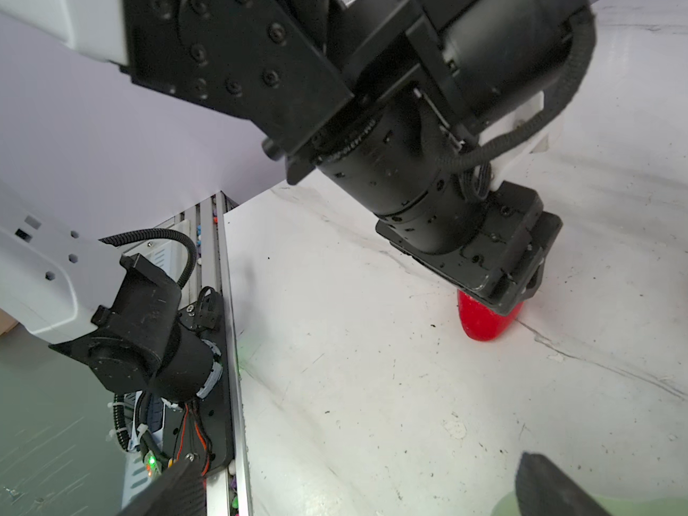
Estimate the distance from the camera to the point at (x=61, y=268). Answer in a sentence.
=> The point at (x=61, y=268) appears at a camera distance of 24 centimetres.
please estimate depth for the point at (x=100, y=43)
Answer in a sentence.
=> The camera is separated from the point at (x=100, y=43) by 12 centimetres.
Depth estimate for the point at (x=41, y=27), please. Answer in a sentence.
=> The point at (x=41, y=27) is at a depth of 13 centimetres.
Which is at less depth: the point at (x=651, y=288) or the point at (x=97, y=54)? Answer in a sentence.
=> Between the point at (x=651, y=288) and the point at (x=97, y=54), the one closer to the camera is the point at (x=97, y=54).
